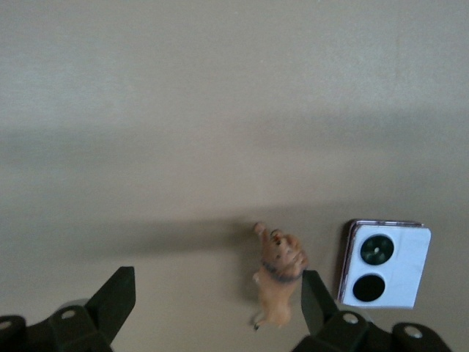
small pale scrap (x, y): Not visible.
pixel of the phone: x=385, y=263
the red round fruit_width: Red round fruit not found.
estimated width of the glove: Not in the image.
